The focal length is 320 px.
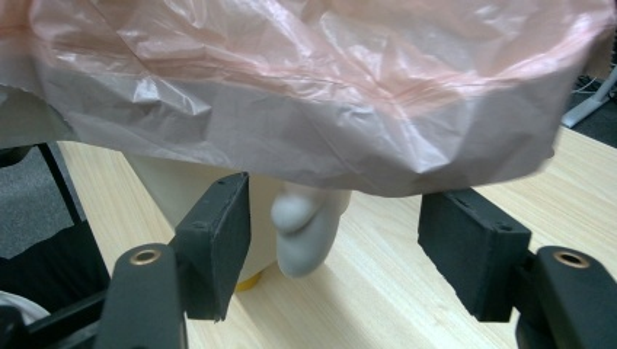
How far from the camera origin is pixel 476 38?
76mm

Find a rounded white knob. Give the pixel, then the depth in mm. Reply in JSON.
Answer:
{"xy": [303, 233], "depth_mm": 112}

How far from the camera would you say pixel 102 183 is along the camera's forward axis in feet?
1.257

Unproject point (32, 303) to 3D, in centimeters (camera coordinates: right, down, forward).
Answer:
(-30.3, 14.3, 34.6)

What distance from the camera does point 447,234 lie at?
3.30 inches

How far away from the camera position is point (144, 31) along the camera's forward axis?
0.298 ft

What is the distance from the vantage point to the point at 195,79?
8.0cm

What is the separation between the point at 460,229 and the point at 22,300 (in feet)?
1.487

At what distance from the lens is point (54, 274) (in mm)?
384

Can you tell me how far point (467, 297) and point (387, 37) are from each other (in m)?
0.066

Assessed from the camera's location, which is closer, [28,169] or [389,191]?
[389,191]

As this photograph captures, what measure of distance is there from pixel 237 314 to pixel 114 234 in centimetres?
16.5

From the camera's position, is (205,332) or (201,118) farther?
(205,332)

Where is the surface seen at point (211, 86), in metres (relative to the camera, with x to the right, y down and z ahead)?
(-0.024, -0.022, 0.079)

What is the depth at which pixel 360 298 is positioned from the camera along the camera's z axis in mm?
286

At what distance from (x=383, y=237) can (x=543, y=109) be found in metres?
0.278

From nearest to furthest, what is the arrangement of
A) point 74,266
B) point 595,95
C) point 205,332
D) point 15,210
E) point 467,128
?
point 467,128, point 205,332, point 74,266, point 15,210, point 595,95

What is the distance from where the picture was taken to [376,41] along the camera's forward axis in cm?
7.4
